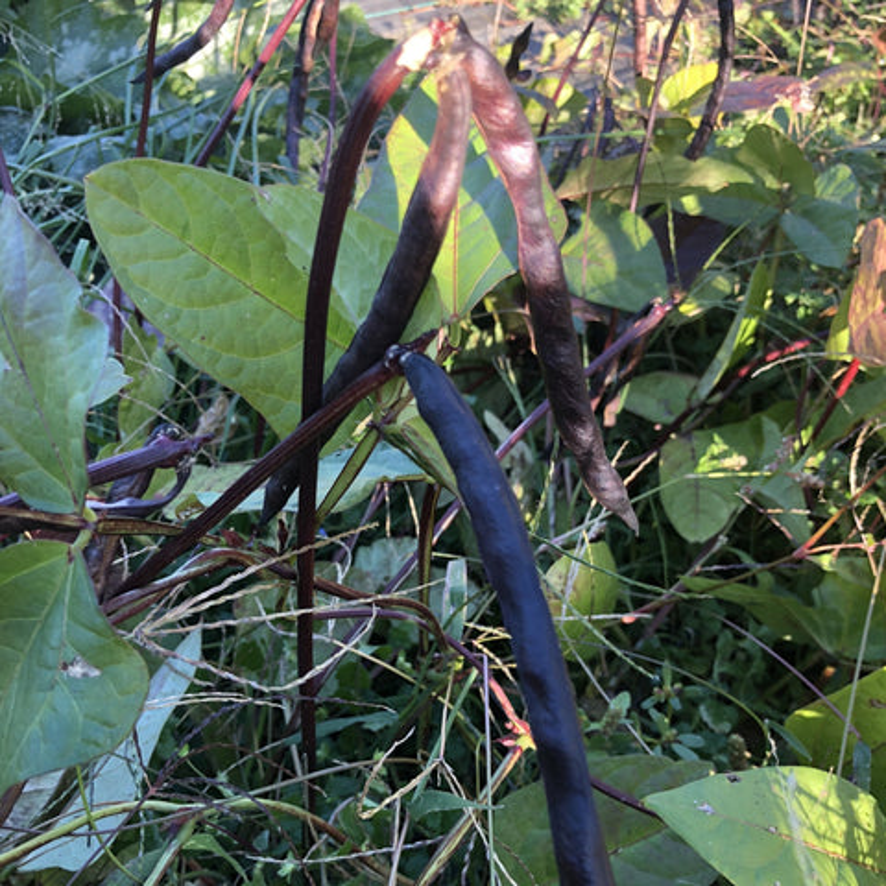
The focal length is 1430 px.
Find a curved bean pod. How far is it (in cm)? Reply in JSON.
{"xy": [541, 270], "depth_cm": 37.5}
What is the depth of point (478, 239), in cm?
45.5
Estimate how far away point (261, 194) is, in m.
0.441
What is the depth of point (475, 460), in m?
0.336
